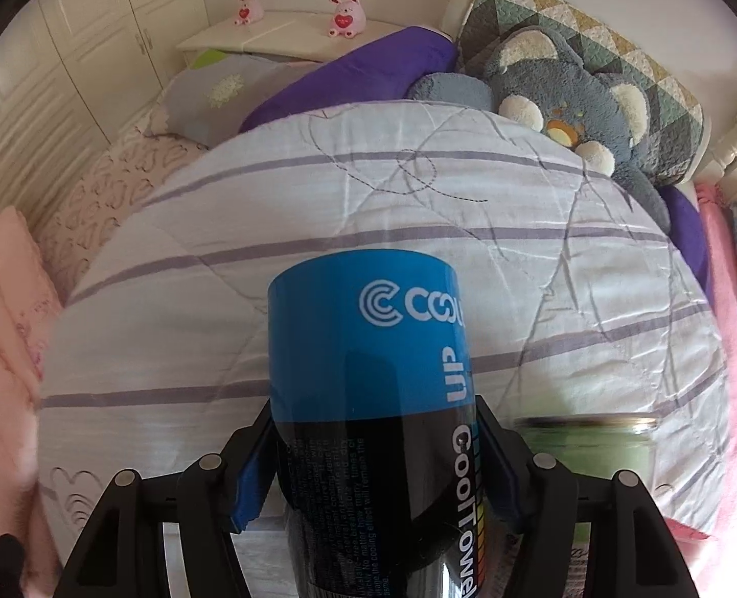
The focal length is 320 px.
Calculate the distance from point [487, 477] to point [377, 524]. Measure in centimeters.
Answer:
3.9 centimeters.
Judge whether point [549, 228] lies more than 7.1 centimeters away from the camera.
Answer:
Yes.
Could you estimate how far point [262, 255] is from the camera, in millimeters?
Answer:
151 millimeters.
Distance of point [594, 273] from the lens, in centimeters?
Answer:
15.8 centimeters.
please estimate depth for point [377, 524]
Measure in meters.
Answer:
0.060 meters.
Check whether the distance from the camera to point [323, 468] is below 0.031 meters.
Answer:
No.
